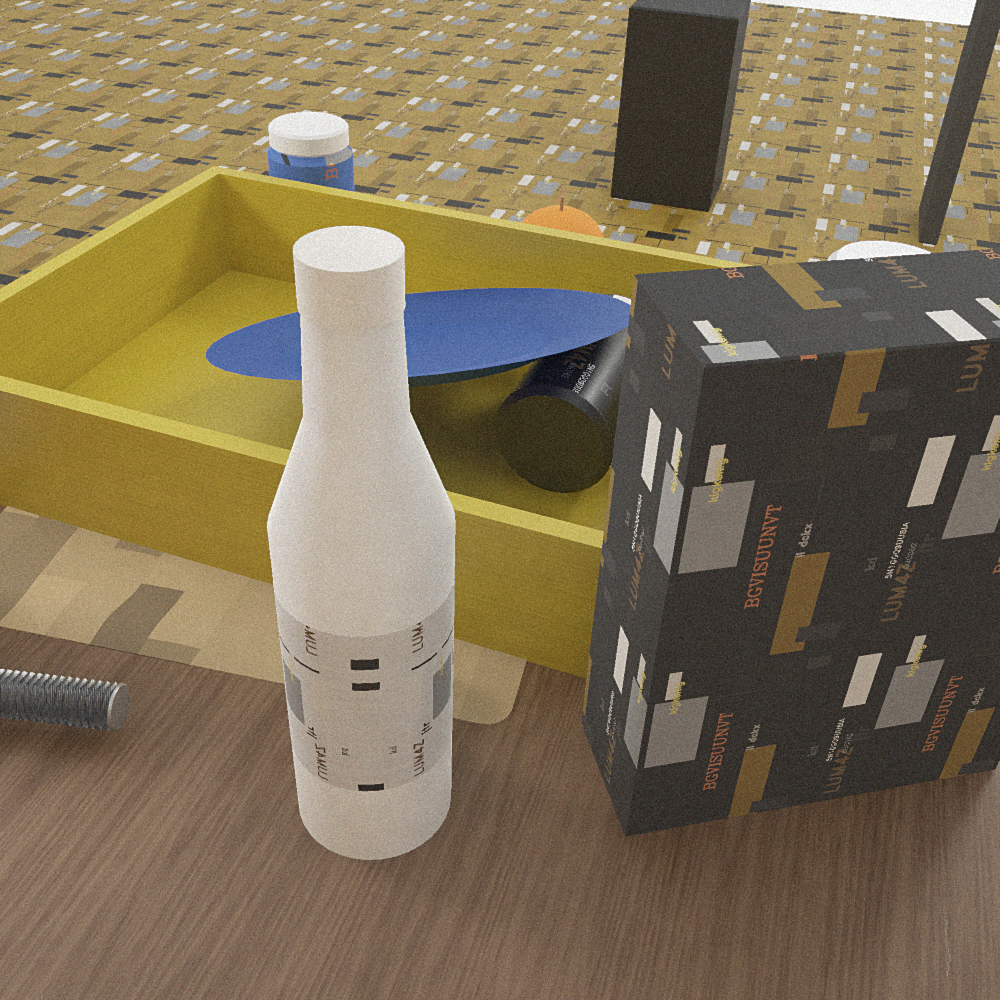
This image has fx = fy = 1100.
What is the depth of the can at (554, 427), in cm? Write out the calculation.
True size ≈ 7.4 cm
Opposite edges: (547, 489), (564, 351)
Size in pixels = √((564 - 547)² + (489 - 351)²) = 139 px
Depth = focal length × true size / size in pixels = 1100 × 7.4 / 139 = 58.6 cm
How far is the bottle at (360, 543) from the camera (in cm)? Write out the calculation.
True size ≈ 5.7 cm
Opposite edges: (269, 543), (454, 543)
Size in pixels = 454 - 269 = 185 px
Depth = focal length × true size / size in pixels = 1100 × 5.7 / 185 = 33.9 cm
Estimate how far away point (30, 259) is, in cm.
236.7
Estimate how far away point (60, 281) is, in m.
0.64
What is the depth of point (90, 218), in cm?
255.3
